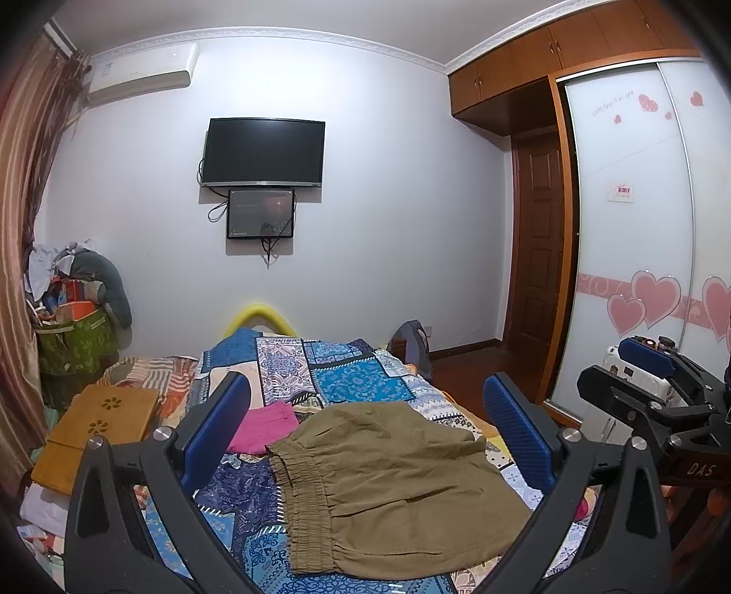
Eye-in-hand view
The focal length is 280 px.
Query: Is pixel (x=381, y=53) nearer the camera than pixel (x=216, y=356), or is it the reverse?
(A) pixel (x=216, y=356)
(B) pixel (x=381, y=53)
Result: A
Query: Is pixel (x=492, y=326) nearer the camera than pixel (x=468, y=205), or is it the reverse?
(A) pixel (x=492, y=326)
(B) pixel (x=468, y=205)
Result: B
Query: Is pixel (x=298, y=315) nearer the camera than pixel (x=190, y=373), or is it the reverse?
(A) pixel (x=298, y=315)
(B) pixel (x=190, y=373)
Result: B
